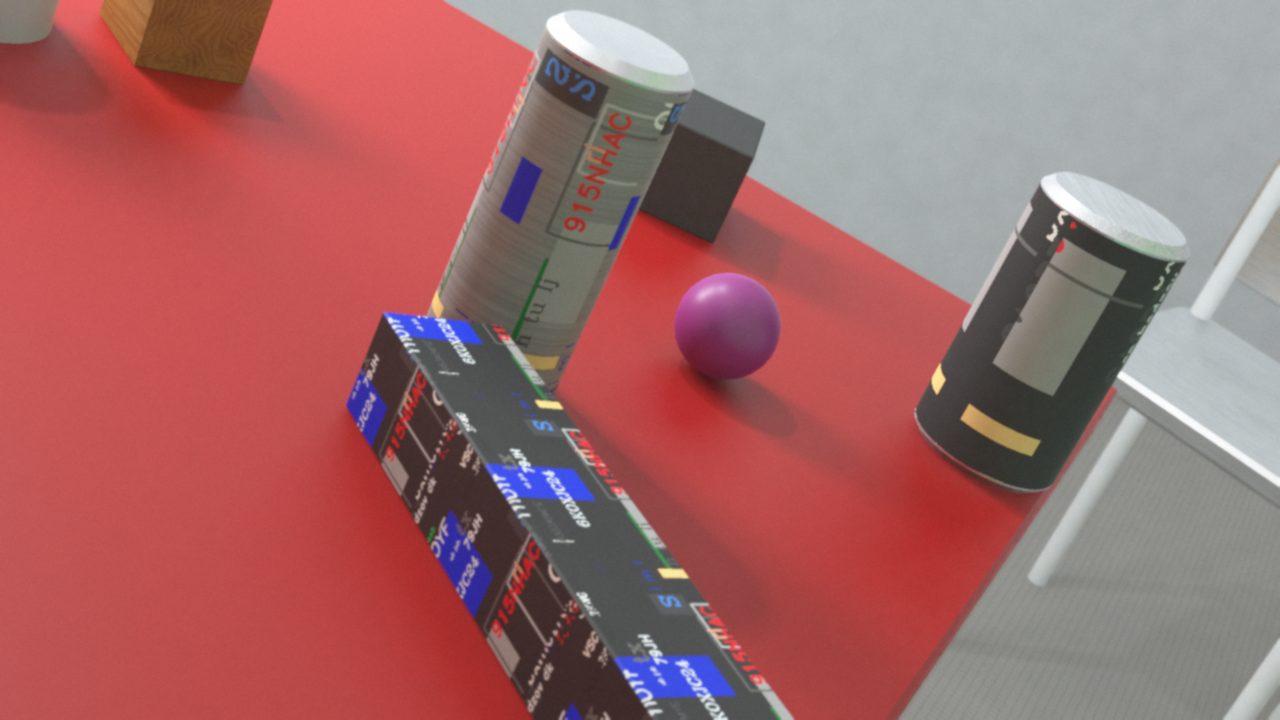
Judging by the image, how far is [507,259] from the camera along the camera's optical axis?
0.615 metres

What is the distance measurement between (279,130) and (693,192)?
19.9cm

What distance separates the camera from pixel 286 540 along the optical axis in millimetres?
524

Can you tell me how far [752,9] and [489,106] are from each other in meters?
2.311

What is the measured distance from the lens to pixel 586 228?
61.0 centimetres

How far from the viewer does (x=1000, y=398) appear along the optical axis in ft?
2.440

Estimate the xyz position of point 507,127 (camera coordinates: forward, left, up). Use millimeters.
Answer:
(614, 44, 78)

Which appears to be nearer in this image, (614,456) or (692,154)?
(614,456)

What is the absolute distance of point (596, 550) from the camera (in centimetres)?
51.3

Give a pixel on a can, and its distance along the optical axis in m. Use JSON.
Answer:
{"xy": [564, 185], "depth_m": 0.601}

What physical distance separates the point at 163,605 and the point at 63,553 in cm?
3.0

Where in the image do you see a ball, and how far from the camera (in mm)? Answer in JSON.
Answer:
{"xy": [727, 326], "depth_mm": 715}

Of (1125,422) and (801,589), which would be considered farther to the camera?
(1125,422)

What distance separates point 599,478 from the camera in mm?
549

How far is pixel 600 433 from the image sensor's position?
660mm

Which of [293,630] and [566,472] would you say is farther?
[566,472]

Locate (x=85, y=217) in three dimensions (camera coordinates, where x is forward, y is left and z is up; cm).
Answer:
(64.2, 19.4, 5.0)

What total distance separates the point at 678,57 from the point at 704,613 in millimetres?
204

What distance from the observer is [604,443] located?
2.147 feet
